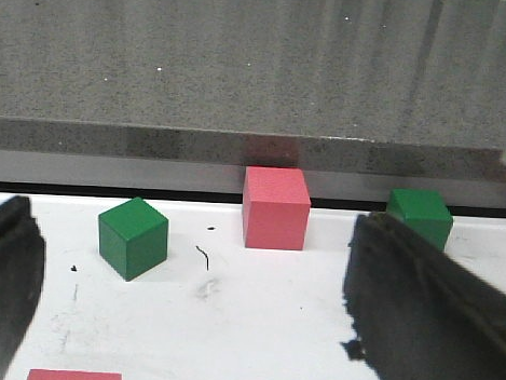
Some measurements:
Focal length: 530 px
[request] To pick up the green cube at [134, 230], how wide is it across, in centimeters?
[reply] Roughly 7.6 cm.
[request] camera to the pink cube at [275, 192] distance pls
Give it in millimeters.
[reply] Roughly 532 mm.
